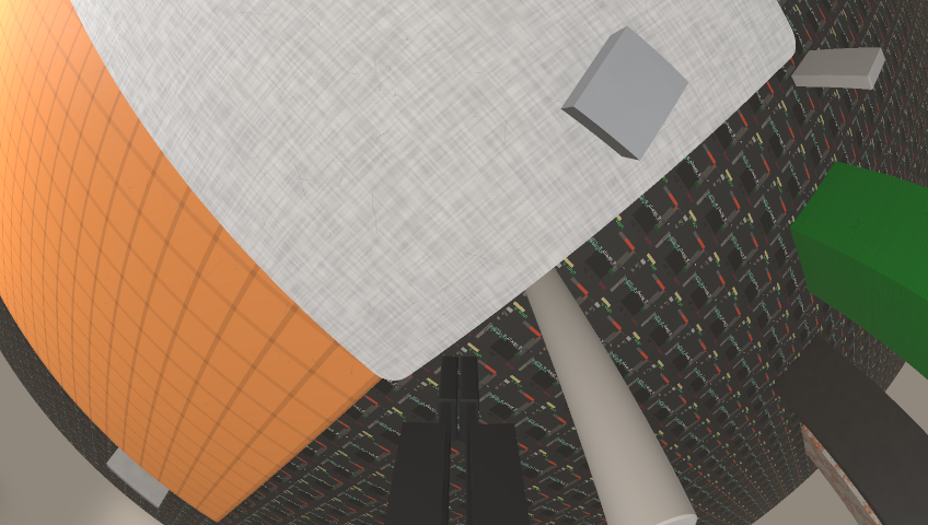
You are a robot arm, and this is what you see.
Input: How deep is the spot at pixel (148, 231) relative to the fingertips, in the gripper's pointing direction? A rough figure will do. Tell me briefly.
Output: Looks like 2 centimetres.
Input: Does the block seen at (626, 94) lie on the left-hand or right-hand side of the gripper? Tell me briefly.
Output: Looks like right.
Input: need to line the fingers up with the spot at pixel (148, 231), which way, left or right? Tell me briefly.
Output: Left, no doubt.
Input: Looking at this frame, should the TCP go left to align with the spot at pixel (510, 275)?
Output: Nope
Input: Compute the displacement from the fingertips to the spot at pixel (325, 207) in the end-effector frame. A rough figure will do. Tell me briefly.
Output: Move 6 centimetres left, 7 centimetres up and 2 centimetres forward.
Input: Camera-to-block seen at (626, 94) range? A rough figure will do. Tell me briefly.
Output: Looks like 11 centimetres.
